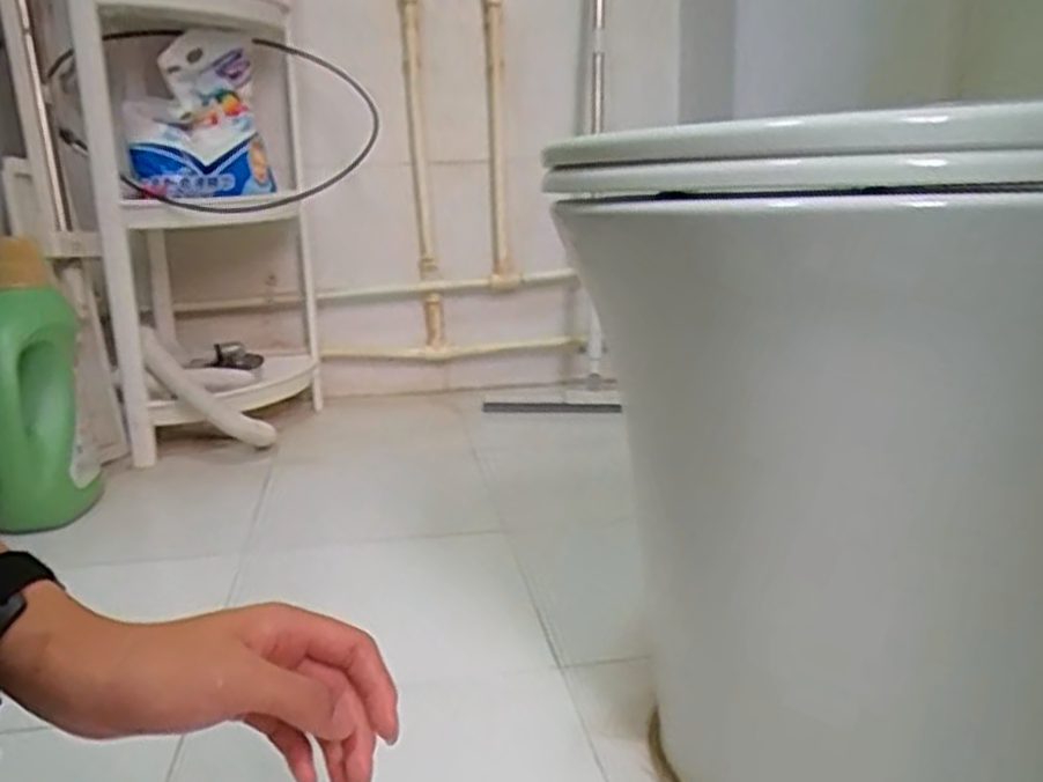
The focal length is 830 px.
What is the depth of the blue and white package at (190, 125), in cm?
130.8
